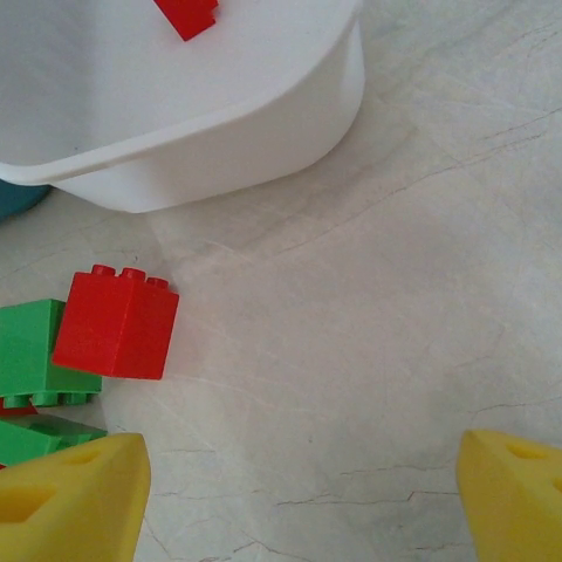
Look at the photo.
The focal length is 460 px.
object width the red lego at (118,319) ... 4.3 centimeters
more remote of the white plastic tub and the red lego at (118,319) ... the white plastic tub
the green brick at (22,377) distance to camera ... 18.5 centimeters
